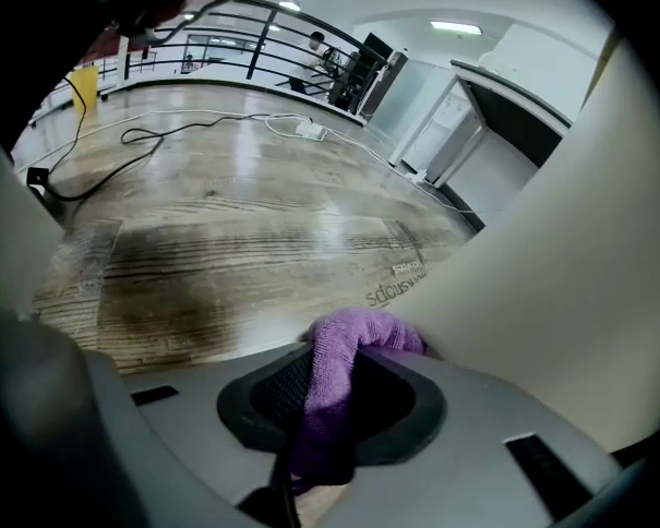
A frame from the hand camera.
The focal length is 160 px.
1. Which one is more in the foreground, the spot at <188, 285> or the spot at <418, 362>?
The spot at <418, 362>.
